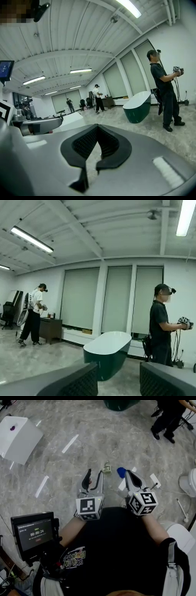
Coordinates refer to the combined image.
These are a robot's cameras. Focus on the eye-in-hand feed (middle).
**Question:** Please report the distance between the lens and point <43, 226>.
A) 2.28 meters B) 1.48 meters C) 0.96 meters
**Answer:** A)

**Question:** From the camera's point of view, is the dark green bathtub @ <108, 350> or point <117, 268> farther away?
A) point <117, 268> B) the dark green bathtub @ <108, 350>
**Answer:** A)

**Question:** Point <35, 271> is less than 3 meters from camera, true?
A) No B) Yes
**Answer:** A)

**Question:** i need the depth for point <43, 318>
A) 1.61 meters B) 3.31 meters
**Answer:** B)

